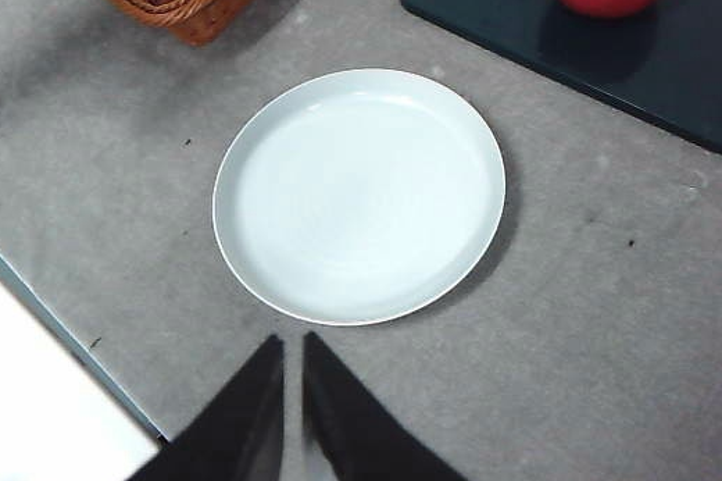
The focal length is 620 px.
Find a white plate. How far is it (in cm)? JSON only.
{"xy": [360, 188], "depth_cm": 41.0}
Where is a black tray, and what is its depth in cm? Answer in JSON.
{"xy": [654, 63], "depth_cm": 39.7}
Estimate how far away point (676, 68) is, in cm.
39.2
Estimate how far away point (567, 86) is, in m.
0.411
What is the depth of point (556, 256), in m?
0.361
